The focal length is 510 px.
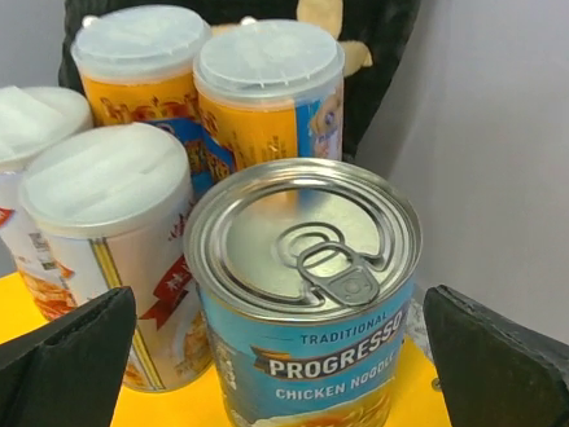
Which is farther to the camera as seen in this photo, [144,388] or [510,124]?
[510,124]

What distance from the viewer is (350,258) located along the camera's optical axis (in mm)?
176

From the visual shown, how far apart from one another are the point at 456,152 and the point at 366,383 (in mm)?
456

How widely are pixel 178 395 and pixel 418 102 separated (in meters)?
0.468

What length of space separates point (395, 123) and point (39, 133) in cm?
50.2

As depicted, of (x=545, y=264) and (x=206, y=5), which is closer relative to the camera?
(x=206, y=5)

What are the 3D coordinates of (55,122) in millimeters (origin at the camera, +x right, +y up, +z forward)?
(-103, 41, 228)

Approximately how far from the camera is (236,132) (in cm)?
21.8

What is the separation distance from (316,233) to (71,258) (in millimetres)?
94

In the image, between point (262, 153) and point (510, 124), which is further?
point (510, 124)

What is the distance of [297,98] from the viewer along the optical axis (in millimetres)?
205

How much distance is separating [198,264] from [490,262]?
529 millimetres

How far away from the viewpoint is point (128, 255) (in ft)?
0.632

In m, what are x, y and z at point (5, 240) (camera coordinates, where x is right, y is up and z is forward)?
(-0.136, -0.013, 0.245)

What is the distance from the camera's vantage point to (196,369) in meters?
0.259

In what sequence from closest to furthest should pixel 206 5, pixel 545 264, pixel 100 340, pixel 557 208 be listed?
pixel 100 340 < pixel 206 5 < pixel 557 208 < pixel 545 264

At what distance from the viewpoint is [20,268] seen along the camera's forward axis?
26.1cm

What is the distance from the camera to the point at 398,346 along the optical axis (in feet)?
0.654

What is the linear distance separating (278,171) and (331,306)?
0.227 feet

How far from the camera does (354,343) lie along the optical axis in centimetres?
16.7

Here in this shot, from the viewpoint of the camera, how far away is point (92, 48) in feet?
0.767

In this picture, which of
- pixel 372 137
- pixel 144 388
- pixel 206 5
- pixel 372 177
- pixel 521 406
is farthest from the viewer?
pixel 372 137

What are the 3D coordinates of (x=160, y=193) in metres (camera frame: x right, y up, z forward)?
(-0.047, 0.007, 0.192)
